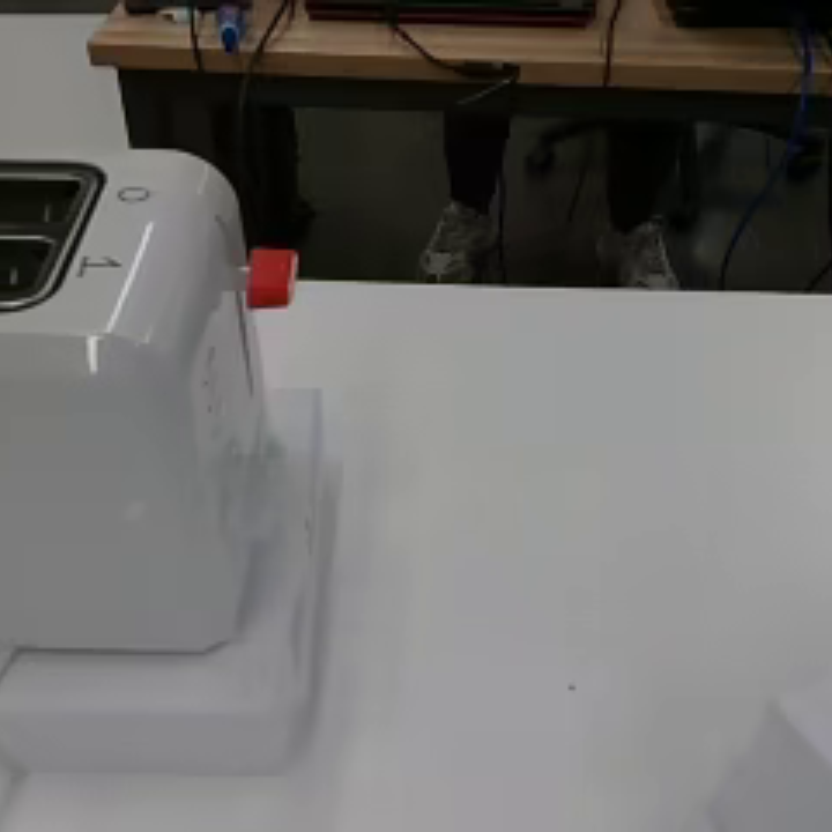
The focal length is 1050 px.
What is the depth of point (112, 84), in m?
1.62
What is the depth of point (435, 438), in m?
0.67
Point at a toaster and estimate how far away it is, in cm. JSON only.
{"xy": [29, 414], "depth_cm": 39.3}
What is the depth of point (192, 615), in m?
0.47
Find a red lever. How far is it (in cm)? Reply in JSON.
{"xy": [272, 286], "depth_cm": 46.6}
